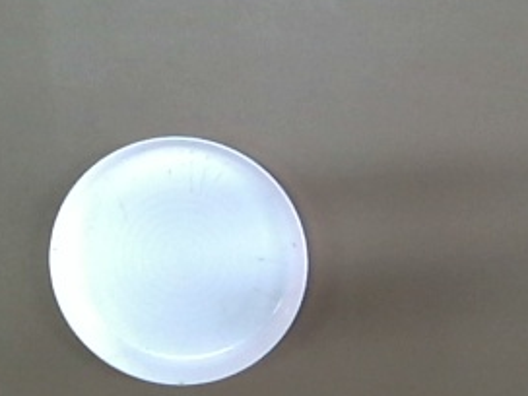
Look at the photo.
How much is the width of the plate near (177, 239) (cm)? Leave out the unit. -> 18.5
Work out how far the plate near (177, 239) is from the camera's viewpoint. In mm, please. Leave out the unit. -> 553
